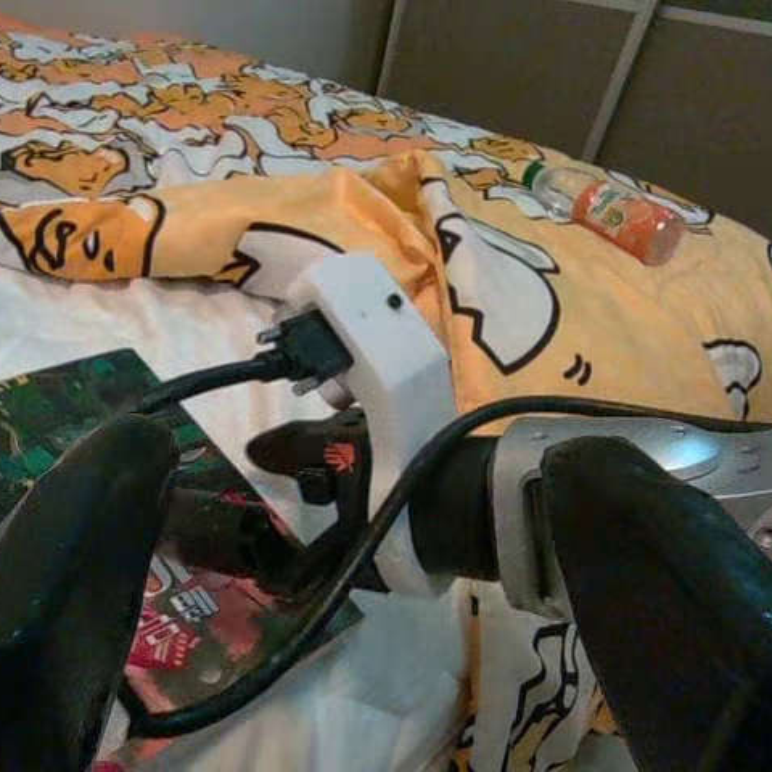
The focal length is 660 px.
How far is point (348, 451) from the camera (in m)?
0.22
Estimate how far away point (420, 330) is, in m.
0.22
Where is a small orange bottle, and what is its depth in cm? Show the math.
Pixel: (645, 229)
Opposite edges: (590, 229), (616, 182)
Span in the image = sqrt((616 - 590)^2 + (229 - 182)^2) = 54 px
Actual span ≈ 5.5 cm
Distance = focal length * actual span / span in the image = 660 * 5.5 / 54 = 67.2 cm
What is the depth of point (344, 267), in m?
0.21
